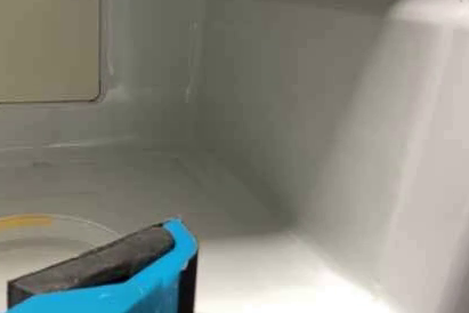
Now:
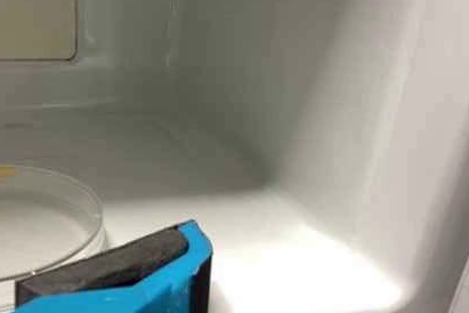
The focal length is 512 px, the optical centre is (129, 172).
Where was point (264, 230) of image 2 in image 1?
[289, 275]
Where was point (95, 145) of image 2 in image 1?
[120, 186]
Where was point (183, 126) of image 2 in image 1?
[203, 164]
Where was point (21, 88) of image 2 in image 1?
[47, 128]
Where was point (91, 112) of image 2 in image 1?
[114, 150]
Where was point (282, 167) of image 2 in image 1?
[304, 211]
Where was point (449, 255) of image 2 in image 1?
out of view
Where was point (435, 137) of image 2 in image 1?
[454, 198]
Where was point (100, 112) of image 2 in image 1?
[123, 150]
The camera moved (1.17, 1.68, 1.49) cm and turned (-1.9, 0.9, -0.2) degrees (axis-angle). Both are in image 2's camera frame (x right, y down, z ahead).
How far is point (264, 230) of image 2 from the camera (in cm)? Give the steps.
Same point in image 1: (289, 275)
Lens distortion: small
Without the rotation = (289, 275) rotated by (1.9, -0.9, 0.2) degrees = (279, 258)
Parallax in y = 258 - 230 = 28 px
Pixels from centre = 258 - 172 = 86 px
Depth = (focal length * move down - pixels from centre * move ahead) / parallax = (512 * 1.68 - 86 * 1.49) / 28 = (860.16 - 128.14) / 28 = 732.02 / 28 = 26.1 cm
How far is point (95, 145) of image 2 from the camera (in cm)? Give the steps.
Same point in image 1: (120, 186)
Lens distortion: small
Without the rotation = (120, 186) rotated by (1.9, -0.9, 0.2) degrees = (112, 169)
Parallax in y = 169 - 145 = 24 px
Pixels from centre = 169 - 172 = -3 px
Depth = (focal length * move down - pixels from centre * move ahead) / parallax = (512 * 1.68 - (-3) * 1.49) / 24 = (860.16 - (-4.47)) / 24 = 864.63 / 24 = 36.0 cm
